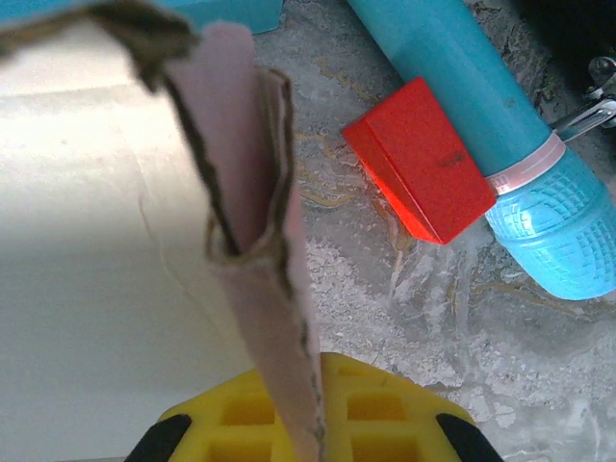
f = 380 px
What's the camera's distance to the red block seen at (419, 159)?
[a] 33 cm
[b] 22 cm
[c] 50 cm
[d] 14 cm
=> d
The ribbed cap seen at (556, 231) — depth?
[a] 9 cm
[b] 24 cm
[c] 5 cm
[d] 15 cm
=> d
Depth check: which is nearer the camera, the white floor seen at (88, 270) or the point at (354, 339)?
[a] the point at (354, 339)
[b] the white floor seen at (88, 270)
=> b
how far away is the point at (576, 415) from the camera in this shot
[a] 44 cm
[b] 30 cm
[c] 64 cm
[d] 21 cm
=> d
